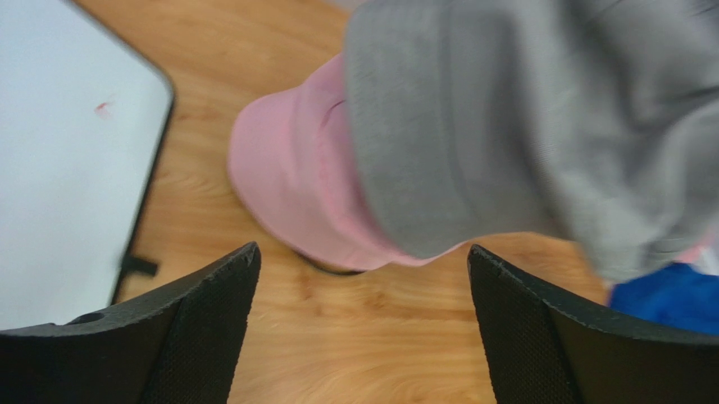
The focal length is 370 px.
Input: How far from the tips of my gripper is the grey hat @ <506, 126>? [millimeters]
Output: 86 mm
Input: The pink hat @ <291, 181> — depth? [millimeters]
Output: 252 mm
Input: which way to nudge the arm for the pink hat @ <291, 181>, left or right
Output: left
